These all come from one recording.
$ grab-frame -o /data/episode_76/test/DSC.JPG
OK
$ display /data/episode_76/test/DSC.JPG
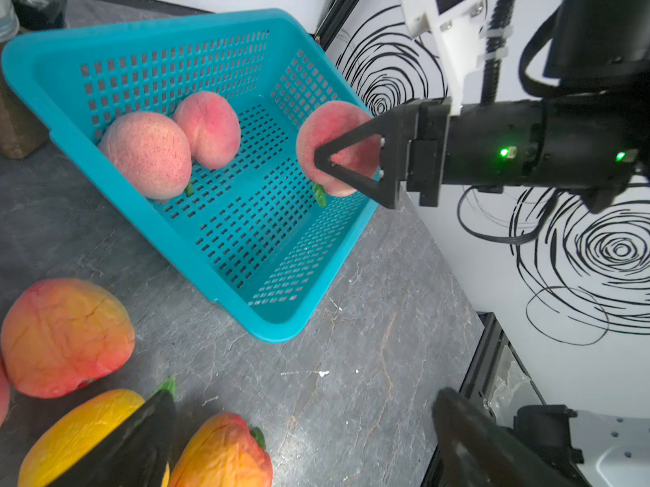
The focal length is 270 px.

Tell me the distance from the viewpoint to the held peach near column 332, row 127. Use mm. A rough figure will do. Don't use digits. two hundred thirty-nine millimetres
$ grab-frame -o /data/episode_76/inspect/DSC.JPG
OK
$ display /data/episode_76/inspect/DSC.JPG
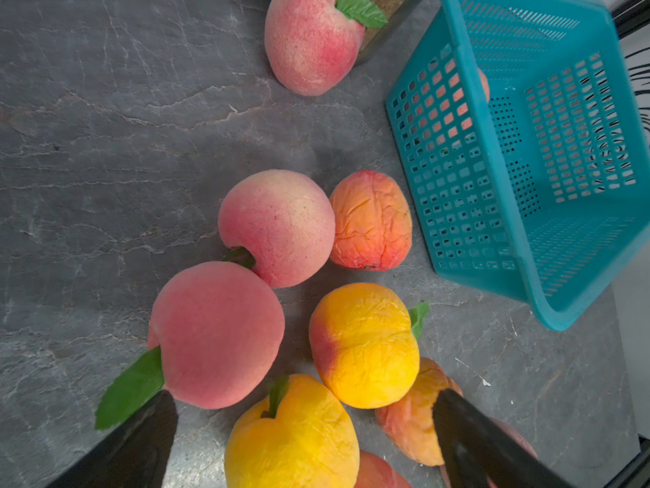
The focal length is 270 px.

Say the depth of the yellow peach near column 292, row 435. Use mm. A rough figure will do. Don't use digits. one hundred forty millimetres
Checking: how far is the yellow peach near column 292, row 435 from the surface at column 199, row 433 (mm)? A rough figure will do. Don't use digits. seventy-five millimetres
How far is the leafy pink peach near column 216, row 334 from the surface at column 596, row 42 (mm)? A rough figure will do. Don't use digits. five hundred forty-five millimetres
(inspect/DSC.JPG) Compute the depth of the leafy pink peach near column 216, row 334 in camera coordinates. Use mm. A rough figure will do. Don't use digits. one hundred twenty millimetres
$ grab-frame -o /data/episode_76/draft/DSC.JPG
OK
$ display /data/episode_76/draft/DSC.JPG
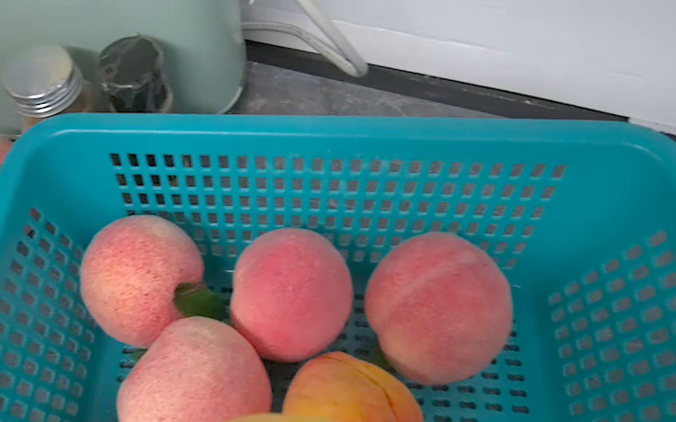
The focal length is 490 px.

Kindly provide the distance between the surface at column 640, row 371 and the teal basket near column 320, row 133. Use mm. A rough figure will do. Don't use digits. one hundred ninety-three millimetres
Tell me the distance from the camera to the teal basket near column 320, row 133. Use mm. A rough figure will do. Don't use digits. two hundred sixty-four millimetres
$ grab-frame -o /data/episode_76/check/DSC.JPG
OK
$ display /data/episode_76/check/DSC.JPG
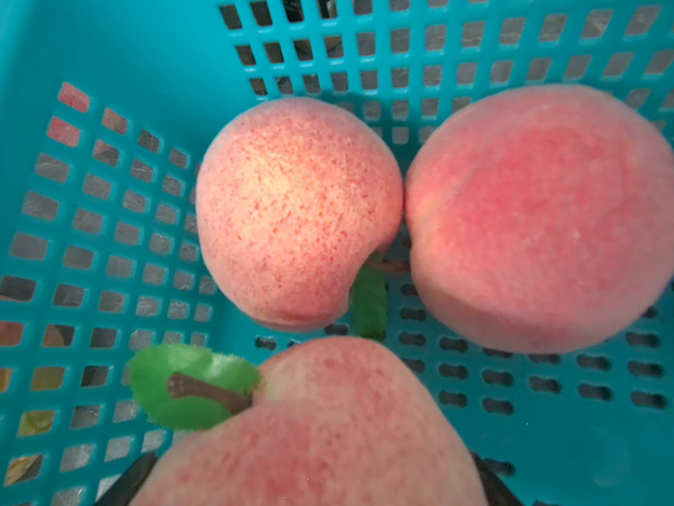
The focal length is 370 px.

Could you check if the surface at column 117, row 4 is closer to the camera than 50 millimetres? no
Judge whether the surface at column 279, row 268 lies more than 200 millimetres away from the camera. no
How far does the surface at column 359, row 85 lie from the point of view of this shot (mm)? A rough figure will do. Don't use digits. one hundred thirty-one millimetres
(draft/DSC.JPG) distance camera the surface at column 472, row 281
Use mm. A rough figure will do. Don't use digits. two hundred sixty-three millimetres
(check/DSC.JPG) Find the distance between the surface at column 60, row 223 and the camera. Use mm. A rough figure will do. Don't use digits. ninety-nine millimetres
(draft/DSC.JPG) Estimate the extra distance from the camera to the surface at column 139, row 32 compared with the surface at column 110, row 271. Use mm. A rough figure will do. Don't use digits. sixty-seven millimetres
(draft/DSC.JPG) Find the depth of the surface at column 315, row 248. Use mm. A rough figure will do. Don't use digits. two hundred sixty-six millimetres
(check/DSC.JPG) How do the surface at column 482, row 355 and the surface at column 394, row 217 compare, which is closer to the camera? the surface at column 394, row 217
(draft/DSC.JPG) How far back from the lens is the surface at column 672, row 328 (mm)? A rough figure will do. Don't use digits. two hundred fifty-two millimetres
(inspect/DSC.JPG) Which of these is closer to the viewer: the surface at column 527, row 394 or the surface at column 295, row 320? the surface at column 295, row 320
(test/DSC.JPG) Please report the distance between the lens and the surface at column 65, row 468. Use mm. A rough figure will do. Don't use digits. one hundred thirty-four millimetres
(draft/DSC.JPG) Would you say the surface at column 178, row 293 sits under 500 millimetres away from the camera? yes
